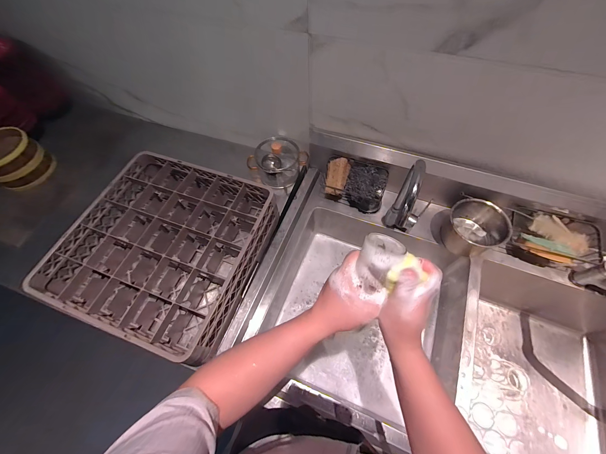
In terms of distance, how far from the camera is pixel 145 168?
2.864ft

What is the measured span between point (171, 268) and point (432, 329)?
2.876ft

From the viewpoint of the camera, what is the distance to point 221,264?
79.5cm

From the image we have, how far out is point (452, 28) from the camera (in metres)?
0.506

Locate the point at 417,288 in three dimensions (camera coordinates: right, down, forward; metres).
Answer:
(0.157, 0.085, 0.349)

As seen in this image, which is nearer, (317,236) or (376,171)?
(376,171)

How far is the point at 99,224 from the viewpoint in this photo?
0.806m

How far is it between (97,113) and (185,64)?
45.5 cm

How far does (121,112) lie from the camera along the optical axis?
1132 millimetres

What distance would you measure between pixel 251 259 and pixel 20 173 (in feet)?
3.196

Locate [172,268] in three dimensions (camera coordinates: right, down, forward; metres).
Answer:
(-0.384, 0.122, 0.751)

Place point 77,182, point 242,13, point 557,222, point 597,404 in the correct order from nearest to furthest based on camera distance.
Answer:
1. point 242,13
2. point 557,222
3. point 597,404
4. point 77,182

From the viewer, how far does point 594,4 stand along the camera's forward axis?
1.455 feet

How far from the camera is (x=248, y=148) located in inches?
45.51

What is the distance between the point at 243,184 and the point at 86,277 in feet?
1.690

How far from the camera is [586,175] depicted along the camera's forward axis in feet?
2.318

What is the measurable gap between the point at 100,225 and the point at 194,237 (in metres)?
0.301

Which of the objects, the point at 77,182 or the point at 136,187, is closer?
the point at 136,187

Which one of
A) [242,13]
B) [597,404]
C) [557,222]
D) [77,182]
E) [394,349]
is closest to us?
[394,349]

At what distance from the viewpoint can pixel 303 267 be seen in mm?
994

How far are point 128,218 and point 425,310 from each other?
83.1 cm

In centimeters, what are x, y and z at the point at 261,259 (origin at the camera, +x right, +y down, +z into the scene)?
(-12.8, 10.0, 78.7)

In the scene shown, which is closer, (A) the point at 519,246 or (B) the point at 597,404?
(A) the point at 519,246
